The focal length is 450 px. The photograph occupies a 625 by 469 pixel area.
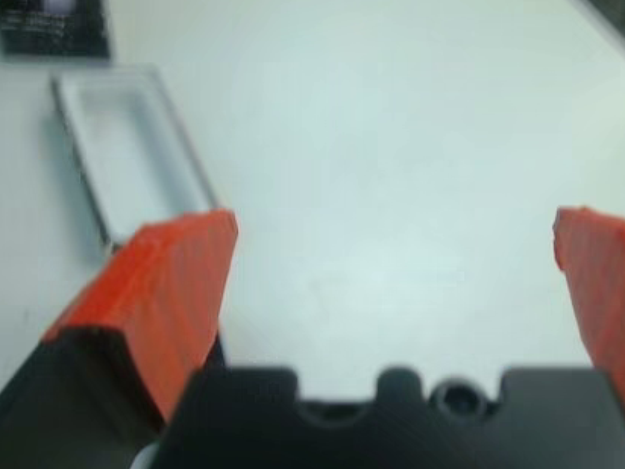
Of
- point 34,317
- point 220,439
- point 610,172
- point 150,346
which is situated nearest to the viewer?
point 220,439

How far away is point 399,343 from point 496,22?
14.34 inches

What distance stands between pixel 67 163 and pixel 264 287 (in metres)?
0.110

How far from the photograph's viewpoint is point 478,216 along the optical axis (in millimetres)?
285

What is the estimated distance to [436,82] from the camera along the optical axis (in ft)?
1.163

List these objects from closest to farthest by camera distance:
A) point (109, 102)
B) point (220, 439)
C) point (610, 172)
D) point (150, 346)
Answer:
point (220, 439) < point (150, 346) < point (109, 102) < point (610, 172)

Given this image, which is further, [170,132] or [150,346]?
[170,132]

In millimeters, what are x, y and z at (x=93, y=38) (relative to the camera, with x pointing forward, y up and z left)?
(276, 106, 117)

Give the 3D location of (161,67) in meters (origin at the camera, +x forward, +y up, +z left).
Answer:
(0.291, 0.097, 0.086)

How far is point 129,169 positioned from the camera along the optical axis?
0.242m

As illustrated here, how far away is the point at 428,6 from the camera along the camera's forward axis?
1.363 feet

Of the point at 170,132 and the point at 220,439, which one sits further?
the point at 170,132

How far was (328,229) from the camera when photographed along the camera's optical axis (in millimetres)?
254

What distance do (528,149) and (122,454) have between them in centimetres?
34.0

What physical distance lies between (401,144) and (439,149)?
0.029m

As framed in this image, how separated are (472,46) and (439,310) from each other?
0.898 ft

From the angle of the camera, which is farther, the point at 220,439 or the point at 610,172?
the point at 610,172

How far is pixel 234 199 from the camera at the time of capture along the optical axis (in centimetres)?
25.2

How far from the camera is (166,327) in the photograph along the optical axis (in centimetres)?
8.8

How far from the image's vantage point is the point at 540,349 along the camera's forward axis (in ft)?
0.779

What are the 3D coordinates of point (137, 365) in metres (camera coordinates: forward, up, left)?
(0.078, -0.021, 0.028)

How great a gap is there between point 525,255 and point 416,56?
190mm

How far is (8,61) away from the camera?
0.870ft
